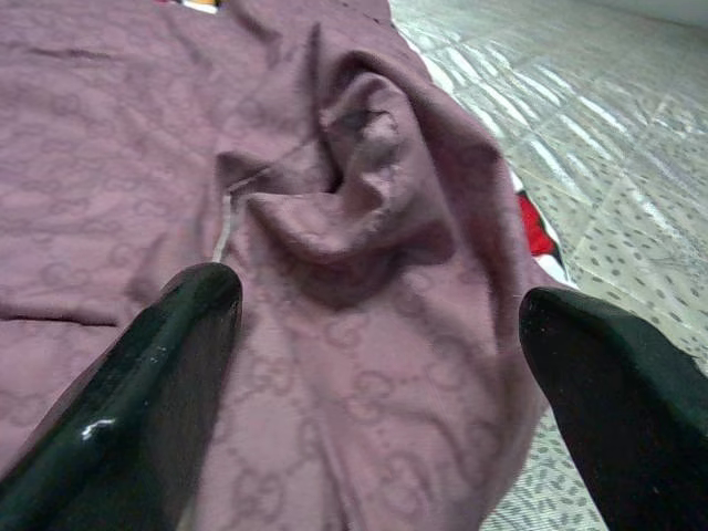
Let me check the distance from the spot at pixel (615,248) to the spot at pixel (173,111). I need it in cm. 33.4
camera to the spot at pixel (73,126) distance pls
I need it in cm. 24.3
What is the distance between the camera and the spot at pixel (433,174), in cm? 13.0
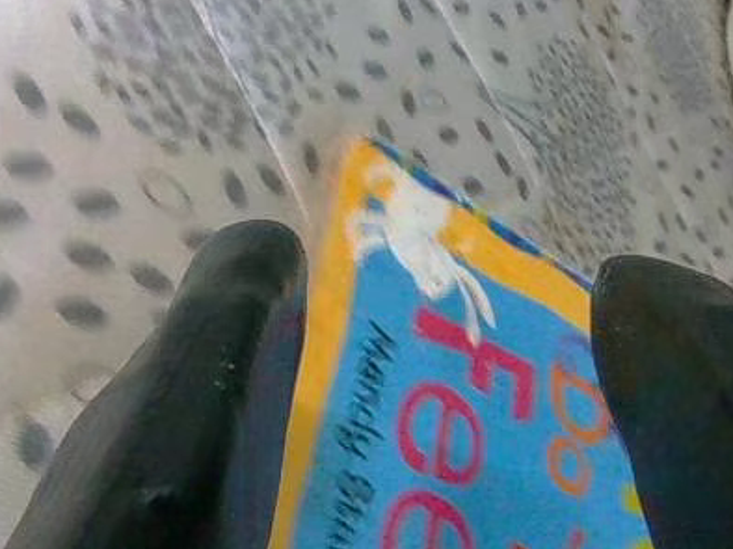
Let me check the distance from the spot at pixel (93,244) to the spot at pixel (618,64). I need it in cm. 24.7
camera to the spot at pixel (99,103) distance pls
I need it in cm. 16.6
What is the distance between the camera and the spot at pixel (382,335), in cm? 18.9
